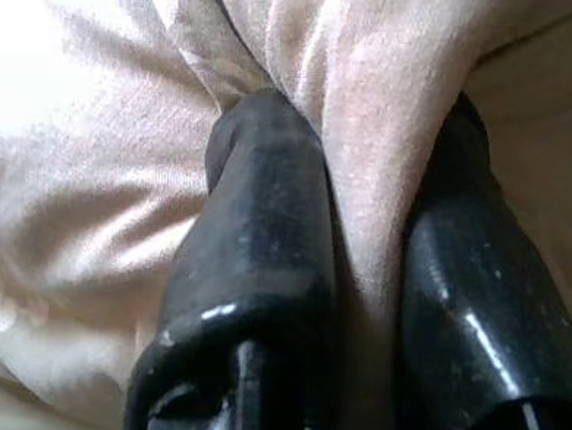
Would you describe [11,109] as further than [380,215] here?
Yes

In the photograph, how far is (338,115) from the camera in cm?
6.4

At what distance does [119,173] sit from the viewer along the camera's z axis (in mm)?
109

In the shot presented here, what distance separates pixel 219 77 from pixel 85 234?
0.045 meters

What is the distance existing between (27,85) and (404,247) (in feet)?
0.300

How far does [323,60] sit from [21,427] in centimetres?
29.0

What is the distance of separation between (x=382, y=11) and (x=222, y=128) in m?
0.029

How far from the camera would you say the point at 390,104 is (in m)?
0.059

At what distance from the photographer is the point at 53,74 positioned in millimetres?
117

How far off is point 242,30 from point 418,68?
0.036 meters

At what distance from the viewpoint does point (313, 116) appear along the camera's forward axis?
0.069 metres

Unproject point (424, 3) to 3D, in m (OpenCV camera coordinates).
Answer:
(0.014, -0.022, 0.059)

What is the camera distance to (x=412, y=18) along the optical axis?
59mm

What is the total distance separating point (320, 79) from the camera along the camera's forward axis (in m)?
0.067

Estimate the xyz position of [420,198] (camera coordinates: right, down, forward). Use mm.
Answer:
(14, -2, 61)

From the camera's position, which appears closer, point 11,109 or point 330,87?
point 330,87

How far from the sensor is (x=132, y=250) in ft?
0.360

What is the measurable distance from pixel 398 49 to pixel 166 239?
5.9cm

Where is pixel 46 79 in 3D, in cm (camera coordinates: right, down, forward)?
(-4.7, -2.6, 11.7)

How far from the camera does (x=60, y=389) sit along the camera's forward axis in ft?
0.528
